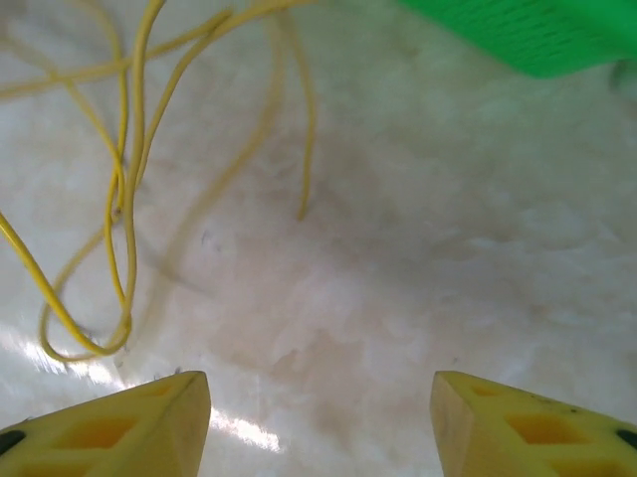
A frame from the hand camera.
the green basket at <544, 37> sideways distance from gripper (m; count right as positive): 0.100
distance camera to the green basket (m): 0.171
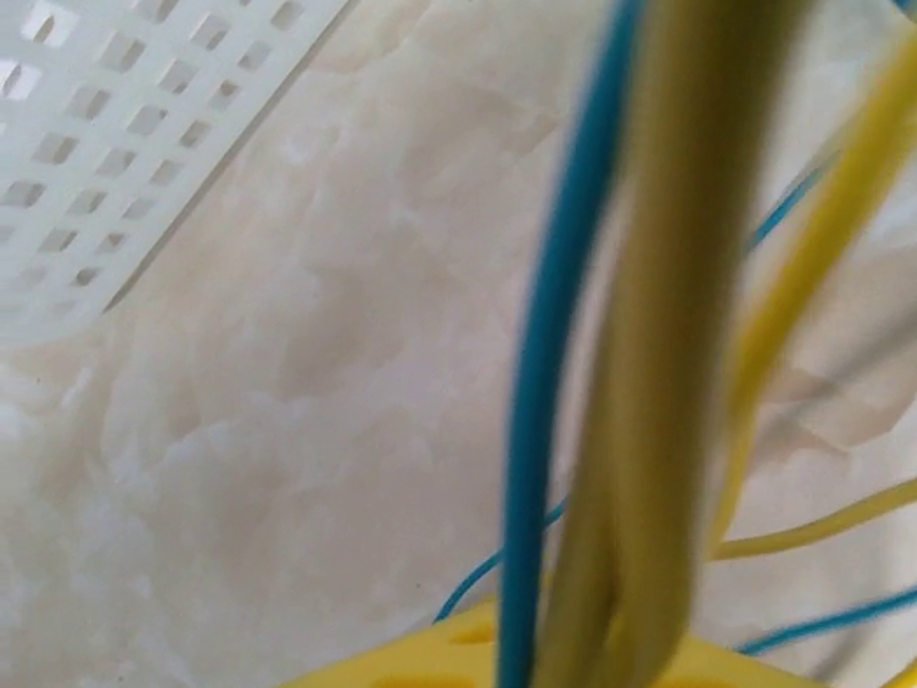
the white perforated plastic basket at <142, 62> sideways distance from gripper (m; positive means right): -0.070
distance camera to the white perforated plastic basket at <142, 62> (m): 0.116
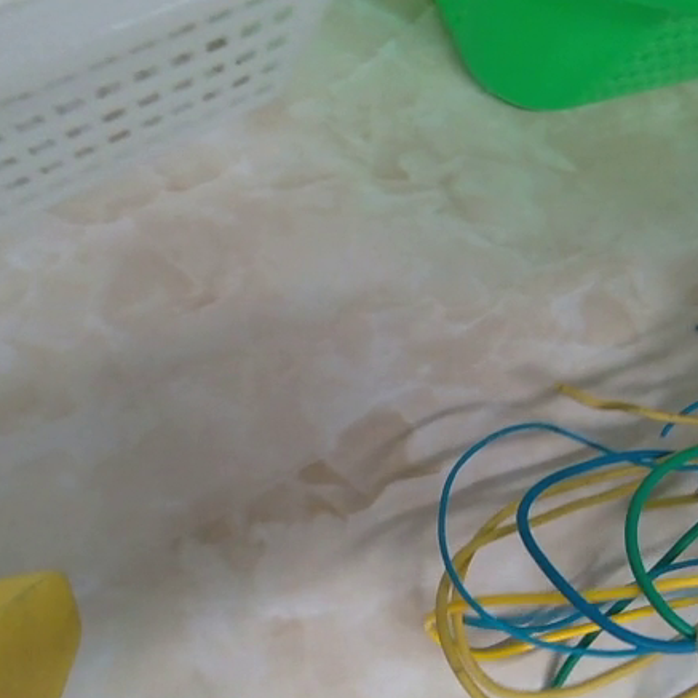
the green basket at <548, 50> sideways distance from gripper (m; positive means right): 0.054
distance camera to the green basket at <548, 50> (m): 0.211
